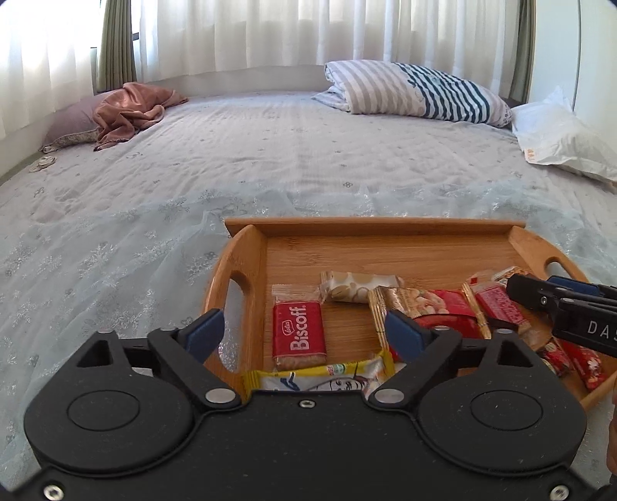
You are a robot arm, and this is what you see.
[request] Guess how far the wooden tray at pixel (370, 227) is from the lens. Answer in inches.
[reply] around 11 inches
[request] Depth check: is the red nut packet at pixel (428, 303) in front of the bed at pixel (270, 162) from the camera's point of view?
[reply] yes
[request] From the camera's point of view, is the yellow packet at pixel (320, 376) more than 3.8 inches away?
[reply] yes
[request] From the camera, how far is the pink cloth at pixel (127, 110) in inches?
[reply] around 30 inches
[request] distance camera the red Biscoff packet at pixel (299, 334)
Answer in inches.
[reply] around 7 inches
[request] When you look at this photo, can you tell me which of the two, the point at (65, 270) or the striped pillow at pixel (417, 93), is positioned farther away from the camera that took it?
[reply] the striped pillow at pixel (417, 93)
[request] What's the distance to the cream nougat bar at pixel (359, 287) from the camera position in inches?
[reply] around 8 inches
